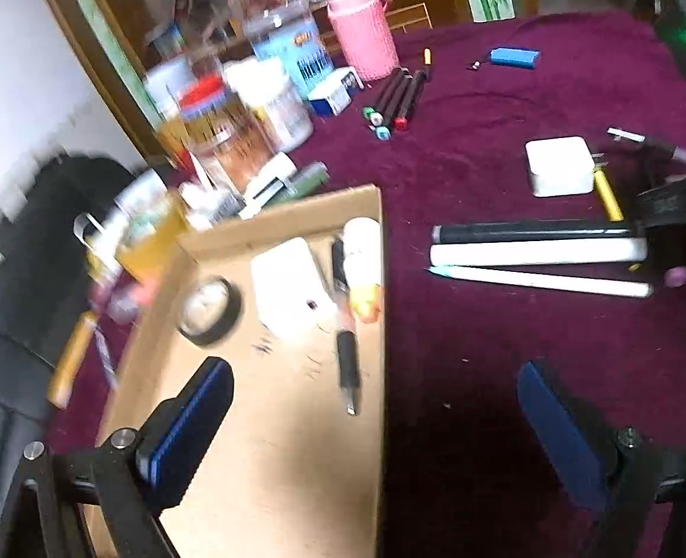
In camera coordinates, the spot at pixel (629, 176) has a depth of 8.5 inches.
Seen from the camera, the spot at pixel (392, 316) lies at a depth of 9.1 inches.
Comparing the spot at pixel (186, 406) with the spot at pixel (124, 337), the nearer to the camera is the spot at pixel (186, 406).
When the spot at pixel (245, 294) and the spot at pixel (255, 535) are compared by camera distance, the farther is the spot at pixel (245, 294).
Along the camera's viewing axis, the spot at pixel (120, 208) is 39.9 inches out.
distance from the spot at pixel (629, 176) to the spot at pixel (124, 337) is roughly 19.9 inches
